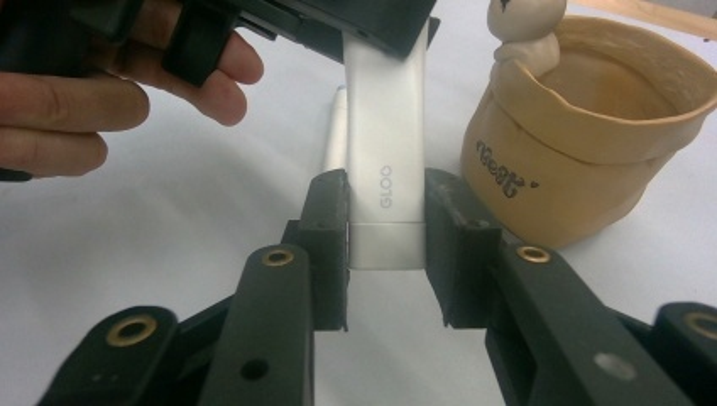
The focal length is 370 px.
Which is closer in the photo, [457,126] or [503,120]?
[503,120]

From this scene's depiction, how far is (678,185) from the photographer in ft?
0.641

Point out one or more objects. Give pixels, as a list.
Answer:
- white glue stick [388, 181]

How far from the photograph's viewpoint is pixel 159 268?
177mm

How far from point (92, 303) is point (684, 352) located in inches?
8.05

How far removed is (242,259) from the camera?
0.178m

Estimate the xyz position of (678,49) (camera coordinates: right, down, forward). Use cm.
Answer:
(12.4, -6.0, 14.1)

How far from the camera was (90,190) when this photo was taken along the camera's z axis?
21.3 centimetres

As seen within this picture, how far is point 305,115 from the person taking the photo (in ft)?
0.819

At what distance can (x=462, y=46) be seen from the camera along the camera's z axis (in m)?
0.300

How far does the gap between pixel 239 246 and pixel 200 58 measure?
0.289 feet

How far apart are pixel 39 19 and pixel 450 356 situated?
0.184m

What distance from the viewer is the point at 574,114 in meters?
0.122

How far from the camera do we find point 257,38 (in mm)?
326

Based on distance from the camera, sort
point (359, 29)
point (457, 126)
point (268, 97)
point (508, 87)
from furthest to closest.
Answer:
point (268, 97) → point (457, 126) → point (508, 87) → point (359, 29)

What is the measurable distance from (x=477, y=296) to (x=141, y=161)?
0.224 metres

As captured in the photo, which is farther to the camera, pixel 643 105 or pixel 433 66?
pixel 433 66

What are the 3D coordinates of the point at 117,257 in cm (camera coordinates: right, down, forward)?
(-12.0, 2.7, 18.2)
